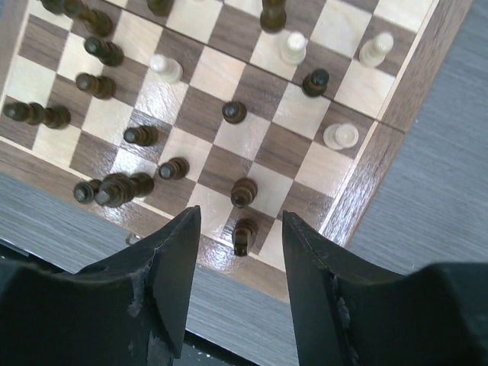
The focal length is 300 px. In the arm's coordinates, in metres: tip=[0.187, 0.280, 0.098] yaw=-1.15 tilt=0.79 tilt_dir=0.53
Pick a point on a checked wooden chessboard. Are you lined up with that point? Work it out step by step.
Checked wooden chessboard: at (231, 61)
Spot straight below the gripper: (245, 210)
Offset right in the picture: about -0.013 m
Offset up in the picture: about 0.094 m
Picture right, in the arm's axes = (cos(yaw), sin(yaw)) = (cos(-1.15), sin(-1.15)) = (0.408, -0.913)
Picture up, in the arm's axes = (-sin(yaw), cos(yaw)) = (0.913, 0.408)
Move = offset right * picture right + offset up * picture up = -0.013 * (0.408, -0.913) + 0.094 * (0.913, 0.408) = (0.081, 0.050) m
New position = tip + move = (0.187, 0.280) + (0.081, 0.050) = (0.268, 0.330) m
Length of the move = sqrt(0.081^2 + 0.050^2) = 0.095 m
Lined up (within 0.02 m)? 0.095 >= 0.02, so no
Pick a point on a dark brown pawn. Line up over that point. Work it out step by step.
Dark brown pawn: at (245, 190)
Spot straight below the gripper: (245, 210)
Offset right in the picture: about 0.000 m
Offset up in the picture: about 0.011 m
Picture right, in the arm's axes = (cos(yaw), sin(yaw)) = (cos(-1.15), sin(-1.15)) = (0.408, -0.913)
Picture up, in the arm's axes = (-sin(yaw), cos(yaw)) = (0.913, 0.408)
Move = offset right * picture right + offset up * picture up = 0.000 * (0.408, -0.913) + 0.011 * (0.913, 0.408) = (0.010, 0.004) m
New position = tip + move = (0.187, 0.280) + (0.010, 0.004) = (0.197, 0.284) m
Length of the move = sqrt(0.010^2 + 0.004^2) = 0.011 m
Lined up to begin with (within 0.02 m)? 0.011 < 0.02, so yes
